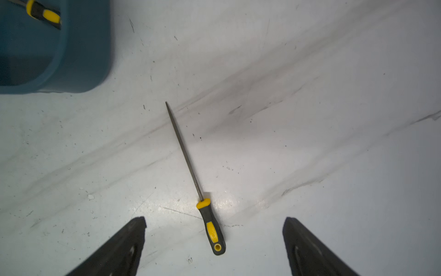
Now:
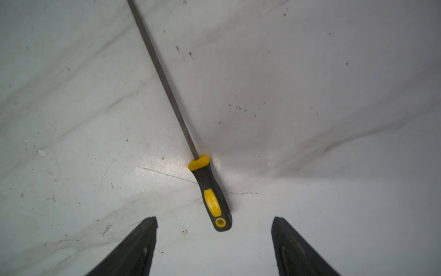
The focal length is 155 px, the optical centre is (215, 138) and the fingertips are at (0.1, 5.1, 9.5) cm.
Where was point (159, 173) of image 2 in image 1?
[174, 211]
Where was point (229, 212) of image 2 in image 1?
[223, 240]
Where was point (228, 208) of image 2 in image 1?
[223, 236]
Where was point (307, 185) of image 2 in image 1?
[274, 219]
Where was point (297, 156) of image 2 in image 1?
[265, 198]
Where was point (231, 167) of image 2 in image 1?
[224, 206]
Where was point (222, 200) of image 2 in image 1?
[218, 230]
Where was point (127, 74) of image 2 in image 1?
[161, 147]
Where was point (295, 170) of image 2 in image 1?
[265, 208]
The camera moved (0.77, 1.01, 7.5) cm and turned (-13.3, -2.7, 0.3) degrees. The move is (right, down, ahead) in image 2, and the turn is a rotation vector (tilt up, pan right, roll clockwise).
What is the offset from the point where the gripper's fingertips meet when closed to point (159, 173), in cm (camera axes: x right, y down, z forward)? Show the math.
Match in image 1: (174, 211)
Lens distortion: small
With the camera's turn undone = (174, 211) rotated by (13.3, 2.7, -0.3) degrees = (185, 170)
Shift in x = 185 - 159 = 26 px
Pixels from centre = 185 - 215 = -30 px
Depth = (focal length * move right - pixels from centre * move ahead) / shift = (155 * 0.77 - (-30) * 7.5) / 26 = (119.35 - (-225)) / 26 = 344.35 / 26 = 13.2 cm
Right of the camera ~ -4.8 cm
Down from the camera ~ 2.8 cm
Offset = (right, down, depth) - fingertips = (-4.8, 2.8, 13.2) - (0.1, 5.1, 9.5) = (-4.9, -2.3, 3.7) cm
Would closing now pinch that exact spot? no
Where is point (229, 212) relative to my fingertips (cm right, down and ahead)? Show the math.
Match in image 1: (223, 240)
Lens distortion: small, but non-square pixels can throw off triangulation
Depth by eye ~ 12.6 cm
Right of the camera ~ 1.2 cm
Down from the camera ~ 5.7 cm
Offset = (right, down, depth) - fingertips = (1.2, 5.7, 12.6) - (0.1, 5.1, 9.5) = (1.1, 0.6, 3.1) cm
Would closing now pinch that exact spot? no
